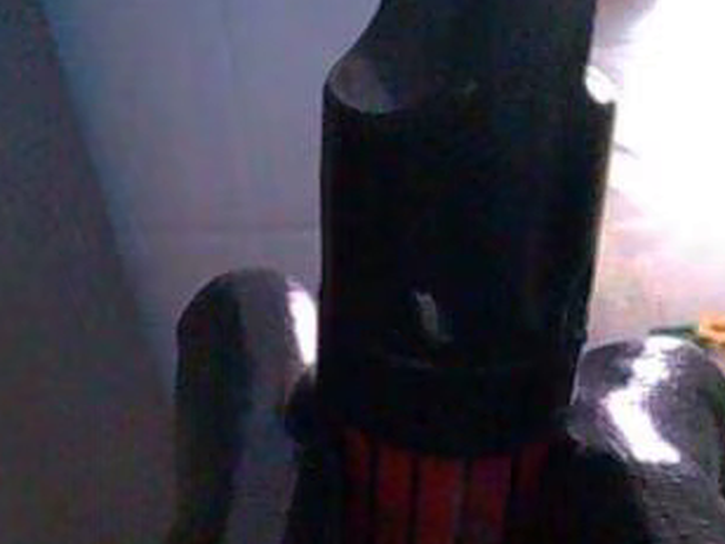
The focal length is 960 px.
Input: What's the distance from my viewpoint to point [657, 401]? A rough figure will do.
Output: 9 cm
Input: Check: point [408, 443] nearer than 3.2 cm to camera? True or false?
Output: false
Input: Find the distance between point [123, 52] and the camera. A rough figure will do.
Output: 72 cm
Input: Give me the depth of point [667, 359]. A rough figure will do.
Output: 9 cm
Input: From where this photo was taken, how far away is point [446, 540]? A rough figure will do.
Output: 8 cm
Input: How far is point [408, 349] from where the picture was taken? A rough figure will do.
Output: 7 cm
Input: how far away is point [224, 533] from the camera in this shot
A rough figure will do.
Output: 7 cm
Input: Estimate the distance that separates point [667, 359] and point [446, 540]. A rough figure will do.
Output: 3 cm
